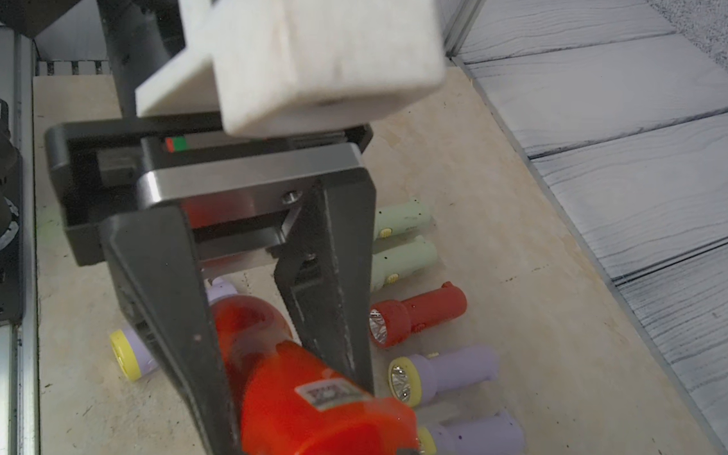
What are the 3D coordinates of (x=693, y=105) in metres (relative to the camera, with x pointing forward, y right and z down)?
(0.574, 0.409, -0.144)

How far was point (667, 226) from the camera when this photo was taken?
0.60 meters

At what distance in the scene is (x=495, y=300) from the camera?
0.56m

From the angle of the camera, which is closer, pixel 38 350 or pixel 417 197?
pixel 38 350

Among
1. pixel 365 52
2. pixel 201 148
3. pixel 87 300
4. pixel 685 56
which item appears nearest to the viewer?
pixel 365 52

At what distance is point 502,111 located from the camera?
79.6 cm

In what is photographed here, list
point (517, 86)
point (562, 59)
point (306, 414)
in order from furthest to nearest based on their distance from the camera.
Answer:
point (517, 86), point (562, 59), point (306, 414)

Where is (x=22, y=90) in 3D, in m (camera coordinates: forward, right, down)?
(0.492, -0.423, -0.158)

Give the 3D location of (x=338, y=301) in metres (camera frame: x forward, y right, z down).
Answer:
(0.134, -0.009, 0.021)

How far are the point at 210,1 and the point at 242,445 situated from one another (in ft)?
0.33

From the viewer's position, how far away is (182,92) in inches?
3.77

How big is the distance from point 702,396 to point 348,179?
646 millimetres

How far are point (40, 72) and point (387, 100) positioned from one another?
65.5 cm

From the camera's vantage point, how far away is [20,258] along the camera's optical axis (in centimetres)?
39.6

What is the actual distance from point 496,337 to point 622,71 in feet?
1.31

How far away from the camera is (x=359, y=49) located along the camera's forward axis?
0.06m

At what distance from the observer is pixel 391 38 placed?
6.5 cm

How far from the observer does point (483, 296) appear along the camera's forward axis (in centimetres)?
56.1

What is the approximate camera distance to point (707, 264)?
573 mm

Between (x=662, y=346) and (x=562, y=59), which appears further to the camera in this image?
(x=562, y=59)

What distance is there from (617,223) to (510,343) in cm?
25.9

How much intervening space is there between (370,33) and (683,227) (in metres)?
0.67

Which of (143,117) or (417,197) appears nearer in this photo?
(143,117)
